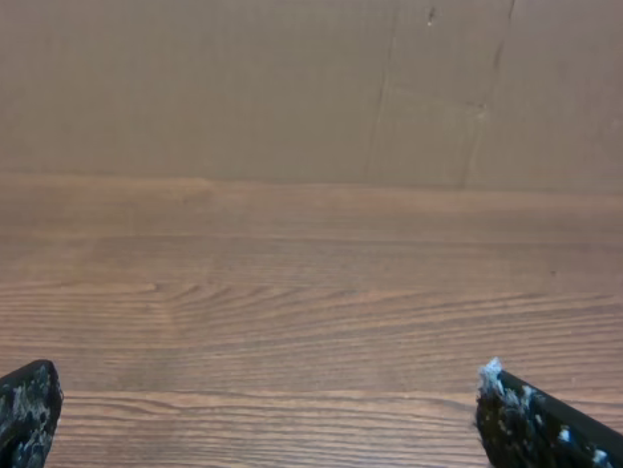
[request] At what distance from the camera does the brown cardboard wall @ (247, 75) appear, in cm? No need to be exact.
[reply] 54 centimetres
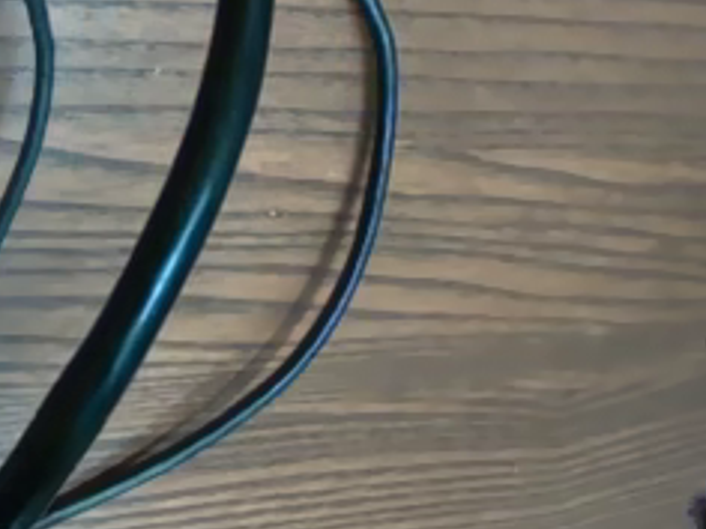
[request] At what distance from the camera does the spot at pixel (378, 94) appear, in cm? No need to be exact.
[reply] 24 centimetres
